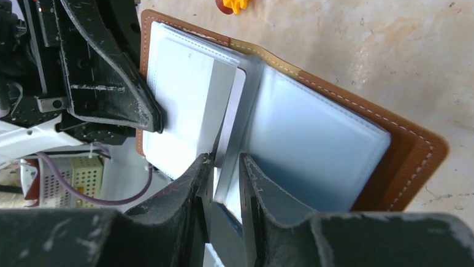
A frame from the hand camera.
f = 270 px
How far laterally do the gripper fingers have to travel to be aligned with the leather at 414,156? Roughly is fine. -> Right: 7 cm
